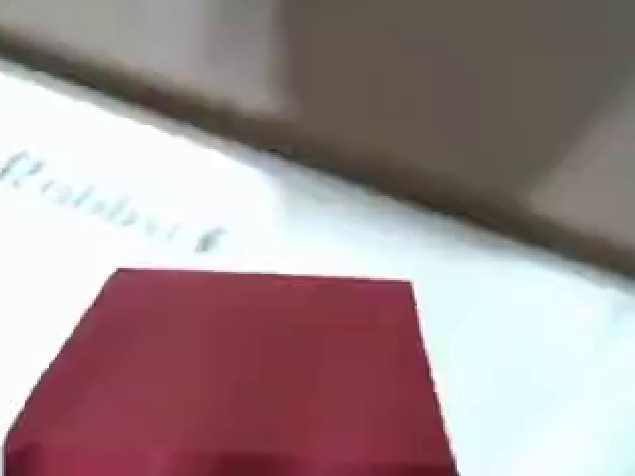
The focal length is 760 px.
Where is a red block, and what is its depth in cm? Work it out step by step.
Location: (228, 465)
Opposite edges: (4, 460), (449, 460)
Span in the image = 449 - 4 = 445 px
Real span ≈ 6.2 cm
Distance = focal length × real span / span in the image = 760 × 6.2 / 445 = 10.6 cm
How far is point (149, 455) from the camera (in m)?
0.106
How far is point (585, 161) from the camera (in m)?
0.194
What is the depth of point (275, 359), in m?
0.129
